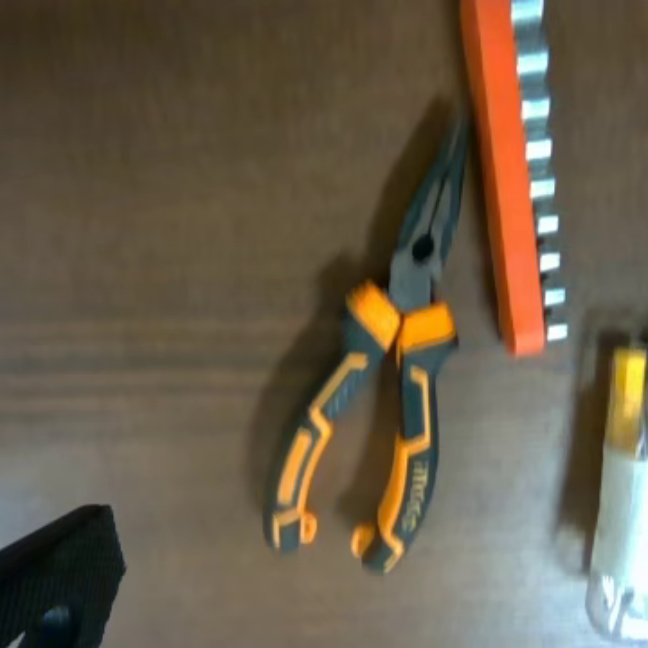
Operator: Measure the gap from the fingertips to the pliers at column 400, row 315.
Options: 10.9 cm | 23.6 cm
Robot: 10.9 cm
